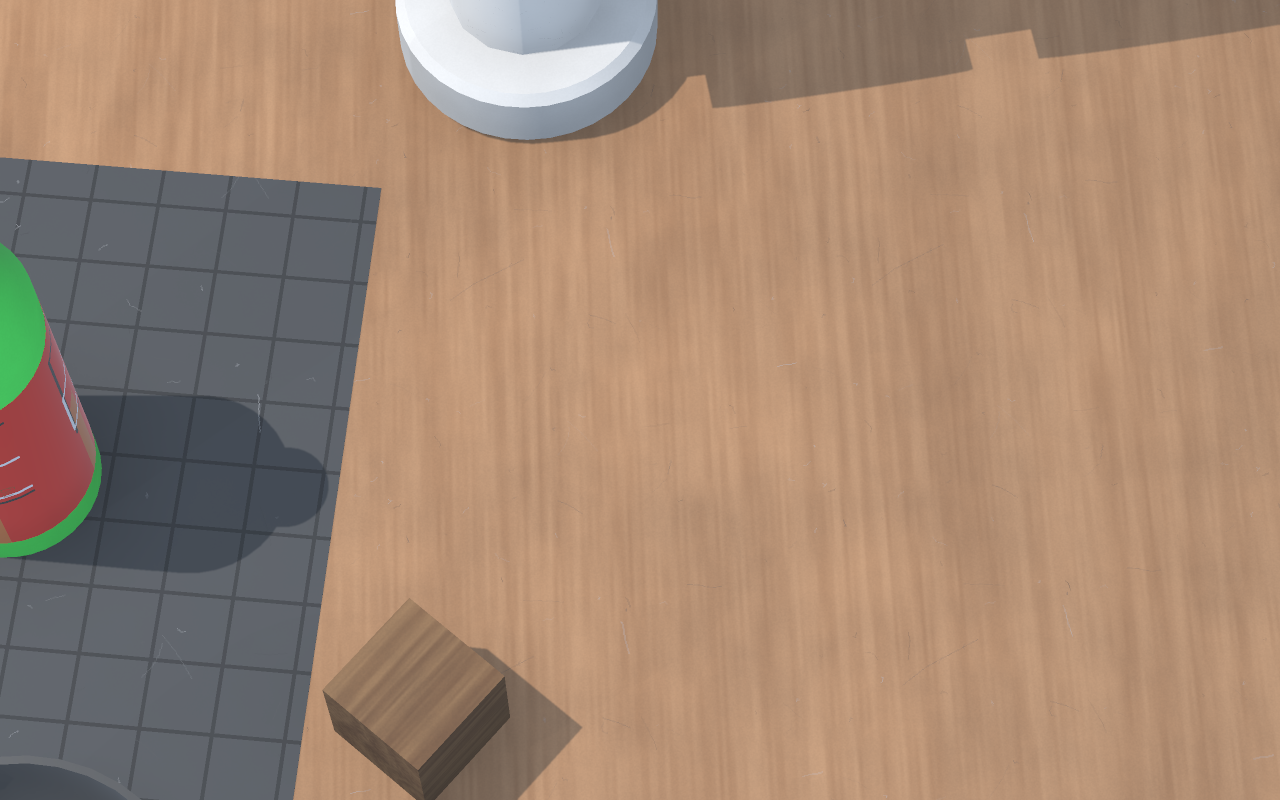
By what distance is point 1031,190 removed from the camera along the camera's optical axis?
51.70 inches

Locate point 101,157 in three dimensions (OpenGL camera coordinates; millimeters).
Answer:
(-224, 101, -1322)

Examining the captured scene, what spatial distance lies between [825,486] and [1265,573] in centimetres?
17.5

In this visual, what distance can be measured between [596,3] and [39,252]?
0.250 m

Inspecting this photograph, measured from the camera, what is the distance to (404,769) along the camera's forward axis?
3.867 ft

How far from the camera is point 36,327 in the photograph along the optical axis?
3.713 feet

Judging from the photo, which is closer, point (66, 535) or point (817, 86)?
point (66, 535)

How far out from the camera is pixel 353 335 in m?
1.287

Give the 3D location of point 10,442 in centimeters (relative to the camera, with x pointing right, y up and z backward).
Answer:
(-23.0, -1.6, -116.0)

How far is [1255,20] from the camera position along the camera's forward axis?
4.416ft

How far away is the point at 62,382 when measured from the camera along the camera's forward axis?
1180mm

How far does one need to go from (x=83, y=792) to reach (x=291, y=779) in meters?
0.084

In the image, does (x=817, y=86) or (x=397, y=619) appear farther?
(x=817, y=86)

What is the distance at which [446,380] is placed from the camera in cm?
127.9

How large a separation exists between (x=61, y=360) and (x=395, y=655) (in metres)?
0.166

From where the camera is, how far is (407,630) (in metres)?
1.184

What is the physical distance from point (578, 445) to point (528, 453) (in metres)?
0.020

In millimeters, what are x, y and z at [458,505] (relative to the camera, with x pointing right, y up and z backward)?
(-72, -42, -1257)

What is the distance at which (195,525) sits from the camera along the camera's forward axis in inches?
49.36

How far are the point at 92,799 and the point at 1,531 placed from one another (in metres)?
0.120
